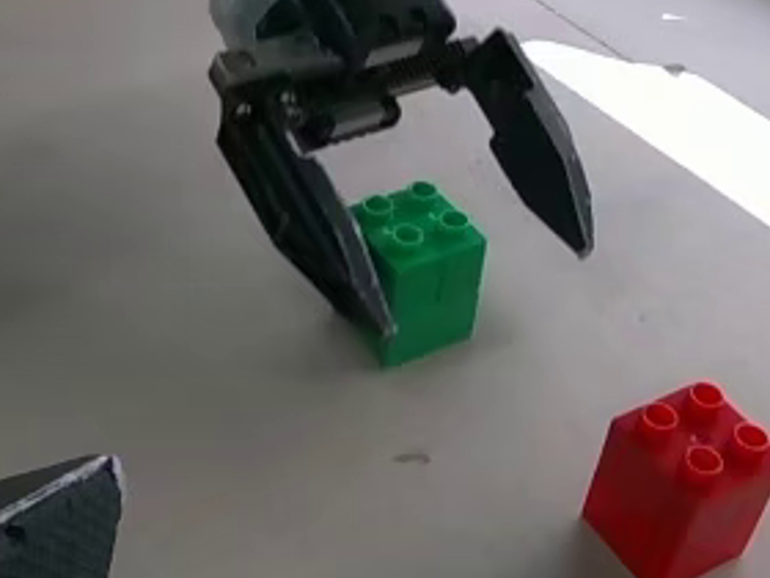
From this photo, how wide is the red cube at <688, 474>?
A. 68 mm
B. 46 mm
B
